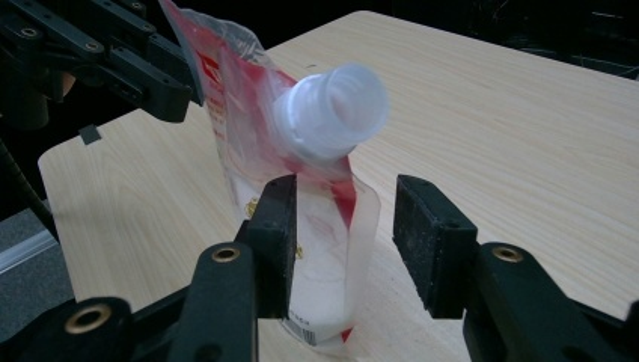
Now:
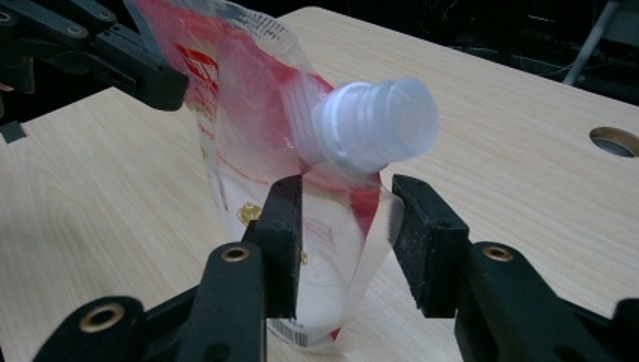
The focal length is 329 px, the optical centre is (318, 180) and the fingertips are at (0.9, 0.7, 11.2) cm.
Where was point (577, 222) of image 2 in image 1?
out of view
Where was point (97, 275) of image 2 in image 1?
[163, 267]
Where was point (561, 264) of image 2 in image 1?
out of view
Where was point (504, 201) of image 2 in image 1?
[583, 211]
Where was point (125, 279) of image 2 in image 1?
[188, 270]
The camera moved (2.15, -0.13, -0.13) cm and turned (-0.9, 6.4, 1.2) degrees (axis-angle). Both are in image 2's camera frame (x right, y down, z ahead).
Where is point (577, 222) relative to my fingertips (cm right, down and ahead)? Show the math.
Match in image 1: out of view, so can't triangulate
Depth ≈ 27.7 cm
Right of the camera ≈ 22.1 cm
Down from the camera ≈ 3.6 cm
Offset = (right, down, depth) - fingertips = (22.1, 3.6, 27.7) - (0.9, 0.7, 11.2) = (21.2, 2.9, 16.5) cm
Is that point where the fingertips would close? no
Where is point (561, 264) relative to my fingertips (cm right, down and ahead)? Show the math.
Match in image 1: out of view, so can't triangulate
Depth ≈ 25.1 cm
Right of the camera ≈ 18.7 cm
Down from the camera ≈ 6.5 cm
Offset = (right, down, depth) - fingertips = (18.7, 6.5, 25.1) - (0.9, 0.7, 11.2) = (17.8, 5.8, 13.9) cm
Is that point where the fingertips would close? no
